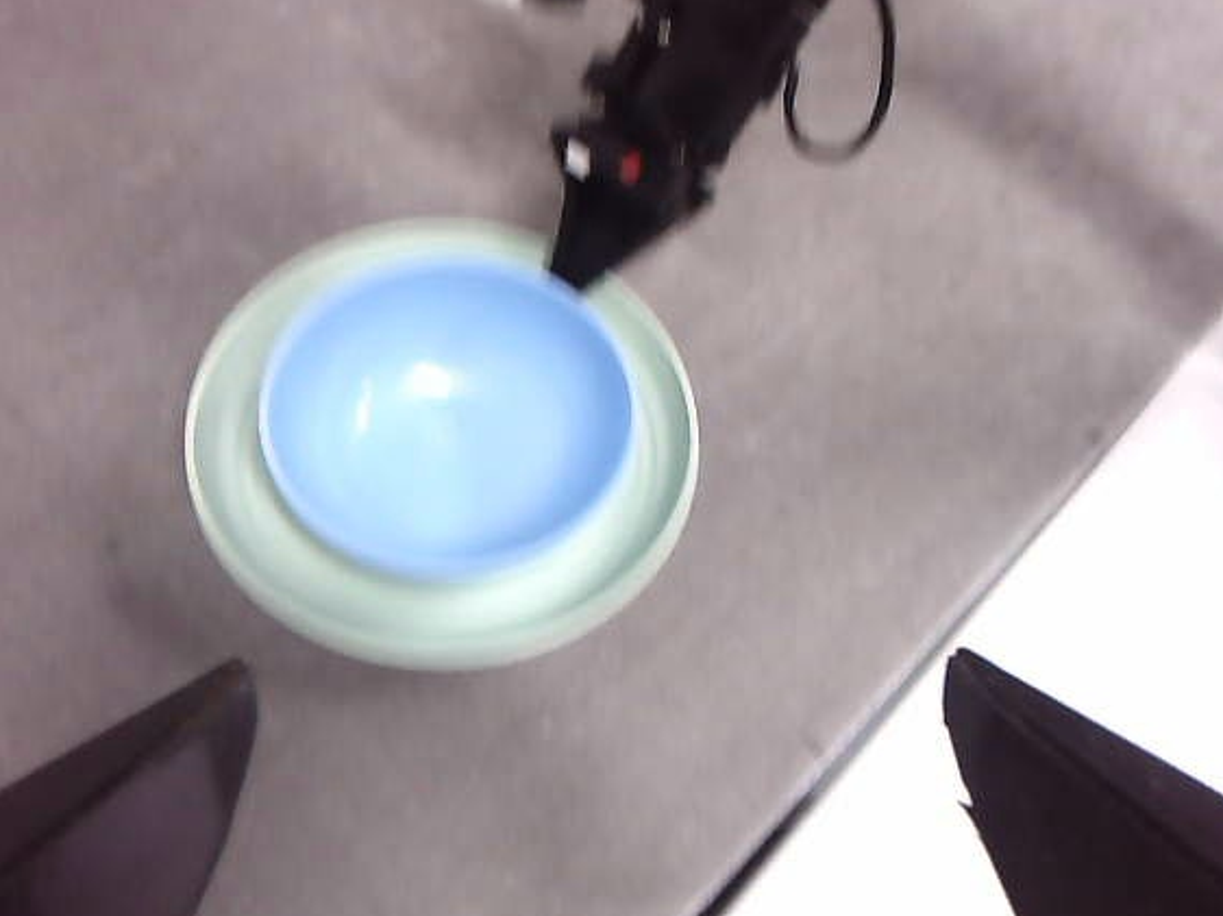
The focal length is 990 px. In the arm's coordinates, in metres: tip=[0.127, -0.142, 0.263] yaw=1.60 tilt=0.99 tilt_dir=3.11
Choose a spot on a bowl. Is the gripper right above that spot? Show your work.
Bowl: pixel (447, 412)
Spot straight below the gripper: below the image
Gap right in the image ≈ -0.048 m
Gap up in the image ≈ 0.214 m
Image right, in the arm's axes = (cos(yaw), sin(yaw)) = (cos(1.60), sin(1.60)) = (-0.029, 1.000)
Image up, in the arm's axes = (-sin(yaw), cos(yaw)) = (-1.000, -0.029)
Move = gap right × image right + gap up × image up = -0.048 × (-0.029, 1.000) + 0.214 × (-1.000, -0.029) = (-0.213, -0.054) m
Target = tip + move = (0.127, -0.142) + (-0.213, -0.054) = (-0.086, -0.196) m
Distance to move = √((-0.213)² + (-0.054)²) = 0.220 m
Lined up (within 0.02 m)? 0.220 ≥ 0.02, so no
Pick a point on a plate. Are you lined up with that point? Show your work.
Plate: pixel (286, 577)
Spot straight below the gripper: below the image
Gap right in the image ≈ -0.100 m
Gap up in the image ≈ 0.131 m
Image right, in the arm's axes = (cos(yaw), sin(yaw)) = (cos(1.60), sin(1.60)) = (-0.029, 1.000)
Image up, in the arm's axes = (-sin(yaw), cos(yaw)) = (-1.000, -0.029)
Move = gap right × image right + gap up × image up = -0.100 × (-0.029, 1.000) + 0.131 × (-1.000, -0.029) = (-0.128, -0.104) m
Target = tip + move = (0.127, -0.142) + (-0.128, -0.104) = (-0.001, -0.246) m
Distance to move = √((-0.128)² + (-0.104)²) = 0.165 m
Lined up (within 0.02 m)? 0.165 ≥ 0.02, so no
